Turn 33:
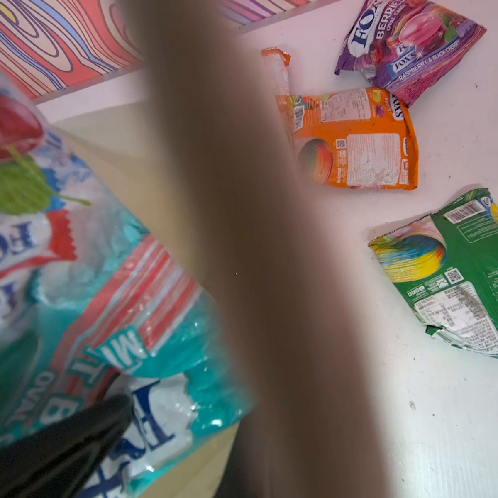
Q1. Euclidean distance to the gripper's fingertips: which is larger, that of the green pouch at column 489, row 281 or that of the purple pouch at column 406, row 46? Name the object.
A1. the purple pouch

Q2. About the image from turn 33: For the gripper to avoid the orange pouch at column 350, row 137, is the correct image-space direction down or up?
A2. down

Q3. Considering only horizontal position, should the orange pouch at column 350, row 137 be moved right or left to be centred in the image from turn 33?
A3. left

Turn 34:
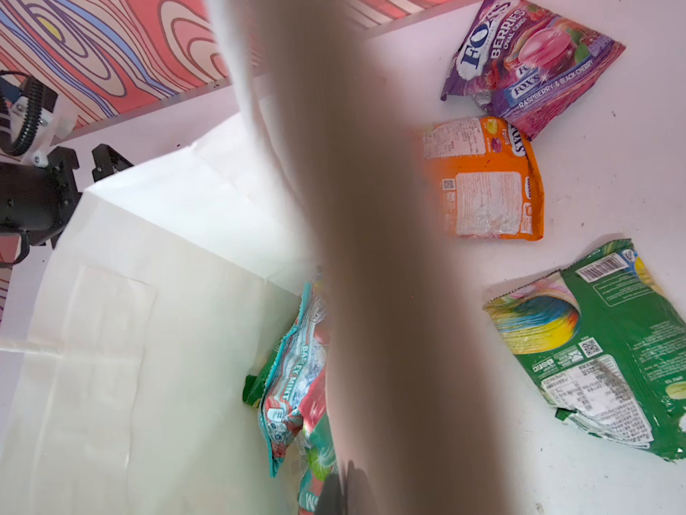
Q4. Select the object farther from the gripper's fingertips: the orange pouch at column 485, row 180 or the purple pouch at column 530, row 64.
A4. the purple pouch

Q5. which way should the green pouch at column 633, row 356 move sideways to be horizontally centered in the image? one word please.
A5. left

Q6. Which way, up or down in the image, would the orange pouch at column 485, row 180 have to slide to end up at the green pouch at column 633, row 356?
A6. down

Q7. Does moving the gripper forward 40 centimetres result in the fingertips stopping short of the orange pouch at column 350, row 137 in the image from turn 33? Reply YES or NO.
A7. NO

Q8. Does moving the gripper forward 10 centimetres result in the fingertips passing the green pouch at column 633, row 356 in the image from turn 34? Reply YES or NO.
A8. NO

